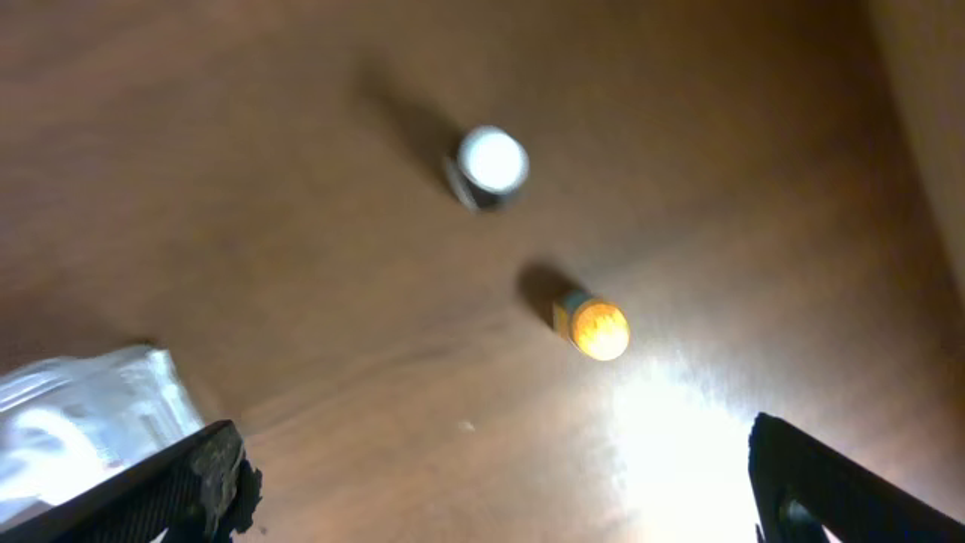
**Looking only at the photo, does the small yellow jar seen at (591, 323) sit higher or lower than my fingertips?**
higher

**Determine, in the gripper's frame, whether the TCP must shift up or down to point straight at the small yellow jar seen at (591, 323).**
down

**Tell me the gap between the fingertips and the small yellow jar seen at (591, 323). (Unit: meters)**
0.251

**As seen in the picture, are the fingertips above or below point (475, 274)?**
below

